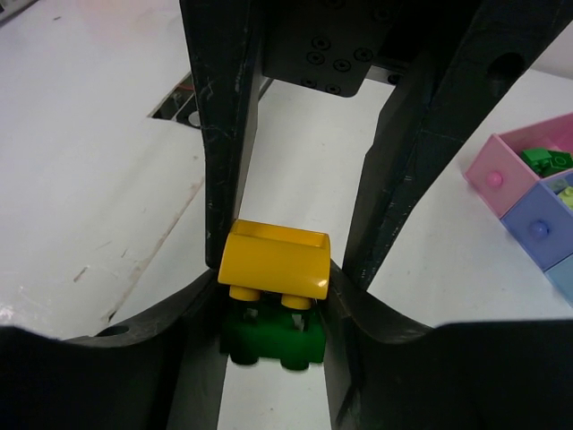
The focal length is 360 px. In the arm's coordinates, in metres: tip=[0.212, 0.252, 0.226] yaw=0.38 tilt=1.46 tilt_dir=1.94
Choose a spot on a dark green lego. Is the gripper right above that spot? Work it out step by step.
Dark green lego: pixel (261, 329)
Spot straight below the gripper: (275, 263)
Error right in the picture ~ -0.006 m
Error up in the picture ~ -0.035 m
Picture right, in the arm's axes = (cos(yaw), sin(yaw)) = (cos(0.38), sin(0.38)) = (0.929, 0.371)
Picture up, in the arm's axes = (-sin(yaw), cos(yaw)) = (-0.371, 0.929)
Move = error right * picture right + error up * picture up = -0.006 * (0.929, 0.371) + (-0.035) * (-0.371, 0.929) = (0.007, -0.035) m
Goal = tip + move = (0.212, 0.252) + (0.007, -0.035) = (0.219, 0.217) m
Distance to move = sqrt(0.007**2 + (-0.035)**2) = 0.036 m
Lined up (within 0.02 m)? 0.036 >= 0.02, so no
